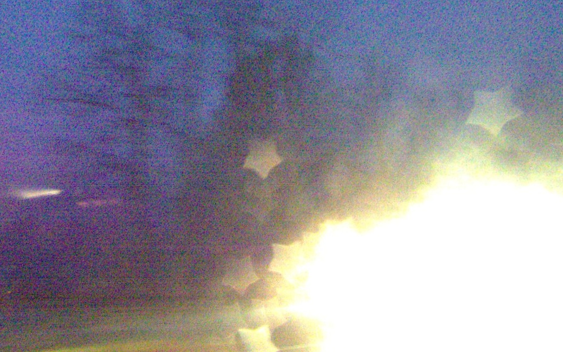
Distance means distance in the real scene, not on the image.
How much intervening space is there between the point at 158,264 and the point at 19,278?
220 inches

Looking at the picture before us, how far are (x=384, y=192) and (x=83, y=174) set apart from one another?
1675 inches

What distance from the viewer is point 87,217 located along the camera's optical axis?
18.0 m

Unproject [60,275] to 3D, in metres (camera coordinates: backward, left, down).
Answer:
(-16.03, 7.19, 3.08)

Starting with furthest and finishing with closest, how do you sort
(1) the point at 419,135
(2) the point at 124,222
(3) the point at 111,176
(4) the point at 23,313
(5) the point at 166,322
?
(1) the point at 419,135
(2) the point at 124,222
(3) the point at 111,176
(4) the point at 23,313
(5) the point at 166,322

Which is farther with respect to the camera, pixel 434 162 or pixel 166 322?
pixel 434 162

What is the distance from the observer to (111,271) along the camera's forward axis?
15.8 m

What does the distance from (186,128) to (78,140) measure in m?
3.76

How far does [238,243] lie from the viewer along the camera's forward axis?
155 feet

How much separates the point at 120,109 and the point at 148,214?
12.0 feet

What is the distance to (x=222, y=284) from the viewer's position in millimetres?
16905

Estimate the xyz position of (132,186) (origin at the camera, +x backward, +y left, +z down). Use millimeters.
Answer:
(-17889, 5219, 322)

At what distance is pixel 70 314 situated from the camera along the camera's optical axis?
34.1 ft

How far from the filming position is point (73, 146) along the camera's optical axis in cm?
1607

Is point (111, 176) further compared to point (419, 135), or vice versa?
point (419, 135)

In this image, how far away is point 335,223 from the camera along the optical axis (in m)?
45.8

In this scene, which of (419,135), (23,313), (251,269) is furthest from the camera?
(419,135)

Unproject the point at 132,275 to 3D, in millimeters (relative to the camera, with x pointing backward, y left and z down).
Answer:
(-17512, 5148, 3303)

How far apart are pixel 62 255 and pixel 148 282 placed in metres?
3.74

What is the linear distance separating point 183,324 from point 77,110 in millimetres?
12514

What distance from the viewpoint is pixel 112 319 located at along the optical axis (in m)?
9.60

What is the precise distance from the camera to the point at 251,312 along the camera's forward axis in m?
10.6
